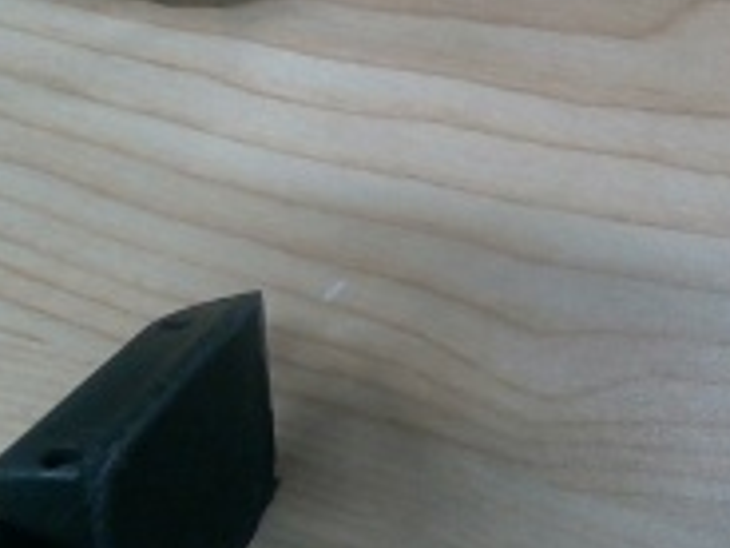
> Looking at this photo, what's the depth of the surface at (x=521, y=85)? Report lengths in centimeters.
approximately 13 centimeters
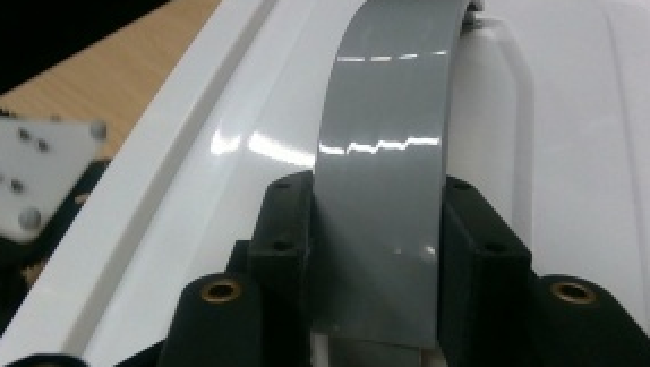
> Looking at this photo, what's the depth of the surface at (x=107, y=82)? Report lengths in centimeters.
approximately 46 centimeters
